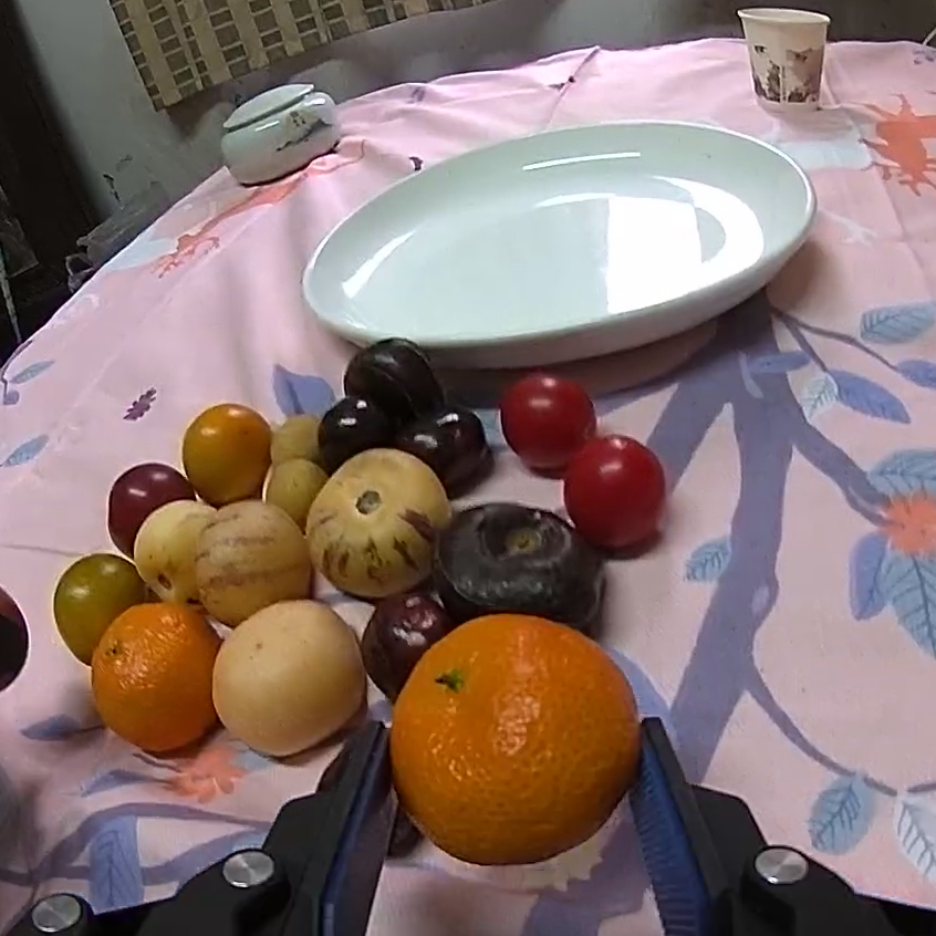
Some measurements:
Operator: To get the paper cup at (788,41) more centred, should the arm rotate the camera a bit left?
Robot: no
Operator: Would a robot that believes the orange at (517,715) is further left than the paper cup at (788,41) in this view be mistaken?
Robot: no
